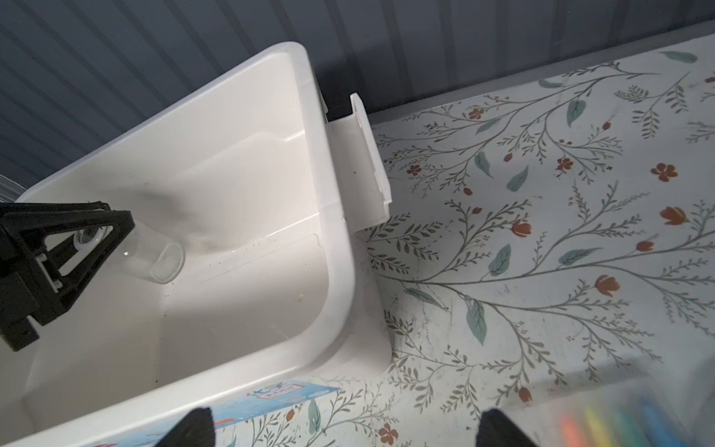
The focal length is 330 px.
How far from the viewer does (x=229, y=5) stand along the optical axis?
36.9cm

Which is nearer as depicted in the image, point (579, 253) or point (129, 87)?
point (579, 253)

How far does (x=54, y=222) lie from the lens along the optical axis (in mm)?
216

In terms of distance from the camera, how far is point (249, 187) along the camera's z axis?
1.139 ft

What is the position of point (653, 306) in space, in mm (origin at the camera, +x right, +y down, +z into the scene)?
(212, 57, 243)

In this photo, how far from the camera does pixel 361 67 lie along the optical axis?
16.71 inches

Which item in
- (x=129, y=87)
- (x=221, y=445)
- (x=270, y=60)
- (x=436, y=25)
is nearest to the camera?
(x=270, y=60)

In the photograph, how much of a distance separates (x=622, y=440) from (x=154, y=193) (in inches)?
16.48

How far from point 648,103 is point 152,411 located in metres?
0.440

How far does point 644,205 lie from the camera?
0.279 meters

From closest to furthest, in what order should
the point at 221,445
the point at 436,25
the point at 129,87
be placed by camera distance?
the point at 221,445, the point at 436,25, the point at 129,87

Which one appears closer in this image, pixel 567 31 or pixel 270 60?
pixel 270 60

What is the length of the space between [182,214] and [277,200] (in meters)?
0.104

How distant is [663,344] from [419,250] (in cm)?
18.5

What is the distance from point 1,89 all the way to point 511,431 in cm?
72.2

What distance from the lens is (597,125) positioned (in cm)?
32.7

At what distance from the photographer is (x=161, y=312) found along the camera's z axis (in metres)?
0.401

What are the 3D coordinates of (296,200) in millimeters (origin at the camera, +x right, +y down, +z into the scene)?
(-70, -23, 372)

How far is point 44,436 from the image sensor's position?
0.520 feet

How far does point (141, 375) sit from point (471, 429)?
13.46 inches

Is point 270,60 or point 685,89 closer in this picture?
point 270,60

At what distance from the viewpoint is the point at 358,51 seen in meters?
0.407

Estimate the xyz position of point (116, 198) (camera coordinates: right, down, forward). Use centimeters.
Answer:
(-24.3, -2.3, 32.6)
